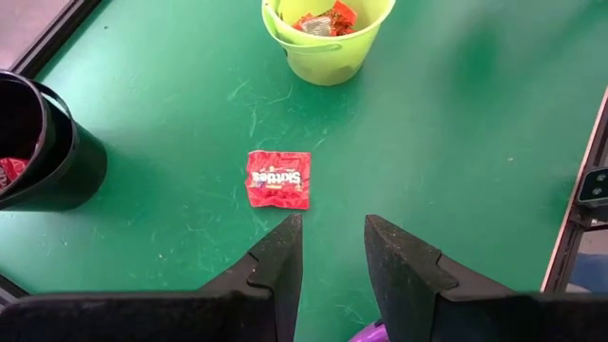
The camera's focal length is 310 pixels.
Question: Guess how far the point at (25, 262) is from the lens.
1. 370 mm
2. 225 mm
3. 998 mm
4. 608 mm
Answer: 1

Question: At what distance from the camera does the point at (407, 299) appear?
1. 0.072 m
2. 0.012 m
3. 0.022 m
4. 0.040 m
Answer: 1

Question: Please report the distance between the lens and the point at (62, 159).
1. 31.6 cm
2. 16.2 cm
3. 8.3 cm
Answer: 1

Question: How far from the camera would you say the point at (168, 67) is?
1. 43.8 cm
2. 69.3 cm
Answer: 1

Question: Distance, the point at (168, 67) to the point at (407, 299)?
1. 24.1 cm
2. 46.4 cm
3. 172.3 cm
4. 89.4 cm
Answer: 2

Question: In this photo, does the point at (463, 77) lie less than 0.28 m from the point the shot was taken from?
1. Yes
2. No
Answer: 2

